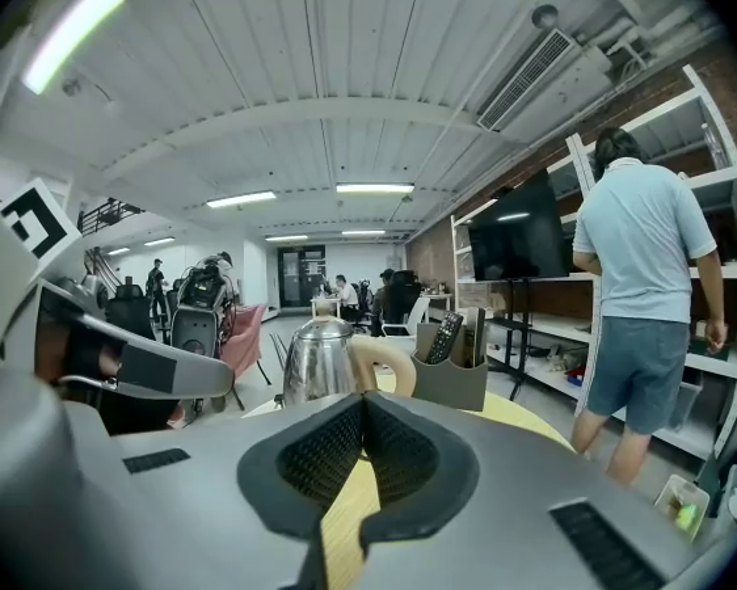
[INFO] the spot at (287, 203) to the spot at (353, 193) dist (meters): 1.45
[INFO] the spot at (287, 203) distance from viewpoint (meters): 3.84
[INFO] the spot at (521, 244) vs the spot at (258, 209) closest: spot at (521, 244)
